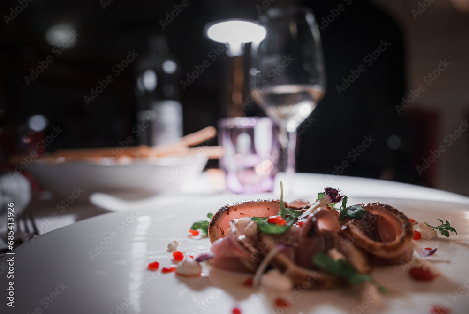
Input: narrower than 5.5 cm, the wine glass at pixel <288, 75>?
Output: no
Input: What's your best estimate of how long the wine glass at pixel <288, 75> is in cm? Round it.
Output: 22 cm
Input: the wine glass stem at pixel <291, 160>, width
(Unit: cm) Round it.
Output: 1 cm
Input: How far is the wine glass at pixel <288, 75> from me, looking through this camera in cm? Round it.
Output: 46 cm
Input: Checking: how far is the wine glass stem at pixel <291, 160> from my camera right now in cm? Round it.
Output: 43 cm
